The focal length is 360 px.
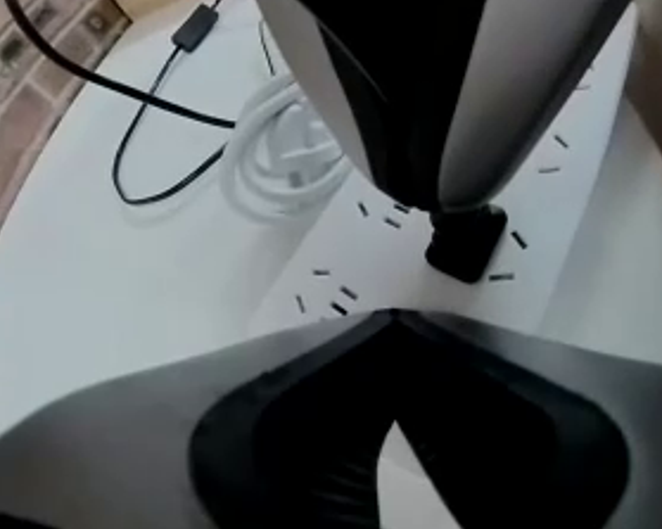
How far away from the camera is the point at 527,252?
10.5cm

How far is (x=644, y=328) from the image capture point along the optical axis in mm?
106

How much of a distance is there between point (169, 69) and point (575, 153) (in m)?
0.39

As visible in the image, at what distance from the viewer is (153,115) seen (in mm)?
307

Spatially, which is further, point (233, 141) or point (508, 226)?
point (233, 141)

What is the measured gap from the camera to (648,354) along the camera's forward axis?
10.3 centimetres

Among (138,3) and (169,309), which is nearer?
(169,309)

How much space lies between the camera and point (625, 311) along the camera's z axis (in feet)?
0.36

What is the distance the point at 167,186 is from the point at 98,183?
0.10 meters

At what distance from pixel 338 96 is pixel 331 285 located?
7.4cm

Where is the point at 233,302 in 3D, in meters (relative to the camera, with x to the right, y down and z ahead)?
(-0.049, 0.020, 0.188)

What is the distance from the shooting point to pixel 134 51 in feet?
1.39

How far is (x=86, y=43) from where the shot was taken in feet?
1.44

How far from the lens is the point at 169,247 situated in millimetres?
225

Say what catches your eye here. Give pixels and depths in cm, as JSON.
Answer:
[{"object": "power strip", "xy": [347, 288], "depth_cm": 13.2}]

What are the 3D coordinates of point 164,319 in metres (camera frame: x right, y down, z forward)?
(-0.092, 0.033, 0.205)

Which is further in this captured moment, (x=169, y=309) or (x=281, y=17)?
(x=169, y=309)

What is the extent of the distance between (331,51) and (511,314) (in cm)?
9.0
